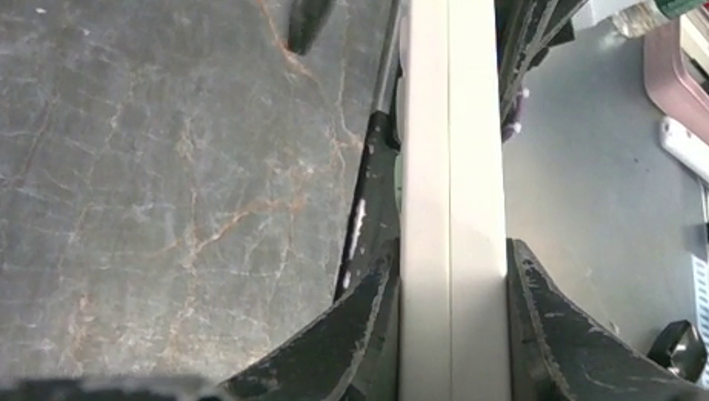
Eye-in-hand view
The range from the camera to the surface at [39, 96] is 37.8 centimeters.
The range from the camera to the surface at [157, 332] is 37.8 centimeters.
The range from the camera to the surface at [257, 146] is 44.6 centimeters.
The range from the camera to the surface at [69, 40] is 39.5 centimeters.
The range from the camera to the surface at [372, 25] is 54.0 centimeters.
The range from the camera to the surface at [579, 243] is 62.1 centimeters.
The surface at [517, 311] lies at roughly 9.9 centimeters from the camera.
